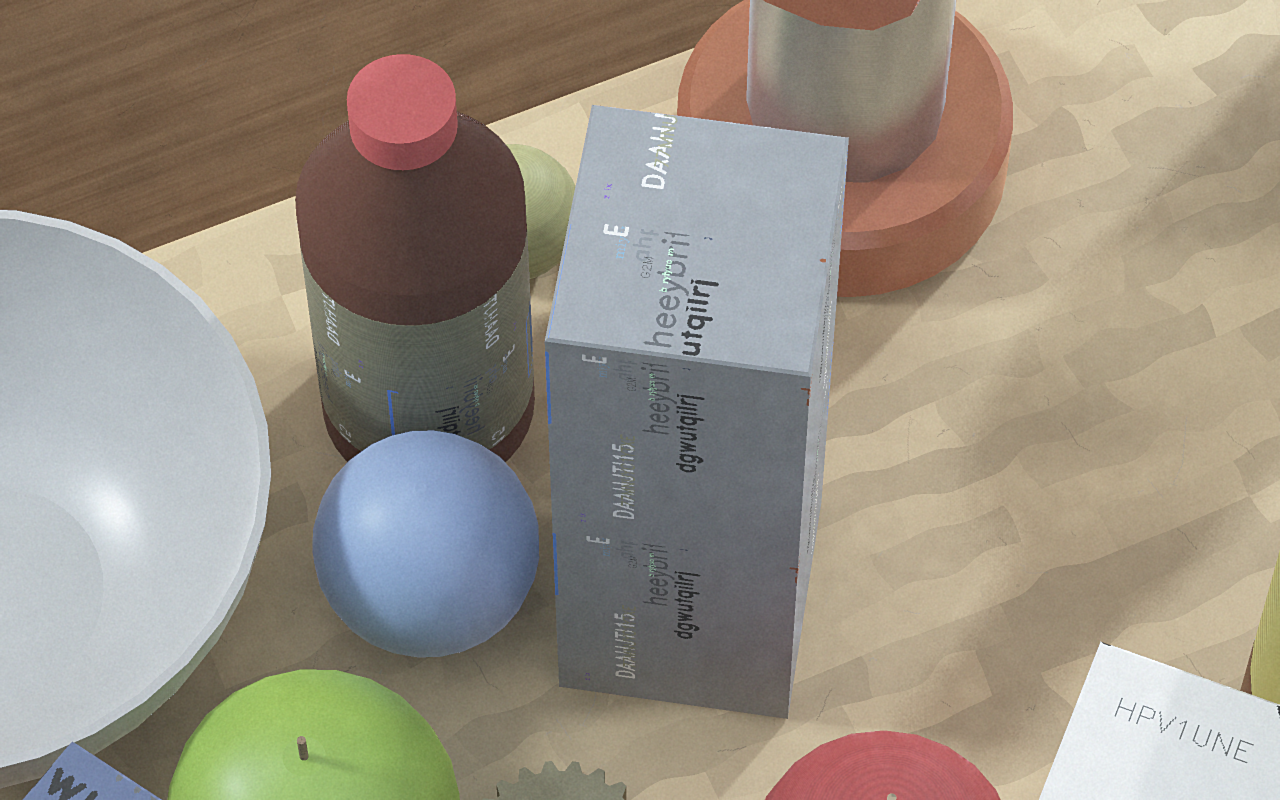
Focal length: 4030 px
Identify whichever of the spot at pixel (1026, 449) and the box seen at (691, 405) lies farther from the camera. Use a full sentence.
From the camera's viewpoint, the farther of the spot at pixel (1026, 449) and the box seen at (691, 405) is the spot at pixel (1026, 449).
Where along the depth axis is the spot at pixel (848, 234), counting from the camera? Use a full sentence.
The picture puts the spot at pixel (848, 234) at a depth of 124.0 centimeters.
Report the depth value at the ball seen at (426, 544). Use a full sentence.
The camera is separated from the ball seen at (426, 544) by 115.2 centimeters.
The bottle seen at (417, 267): less than 50 centimeters from camera?
No
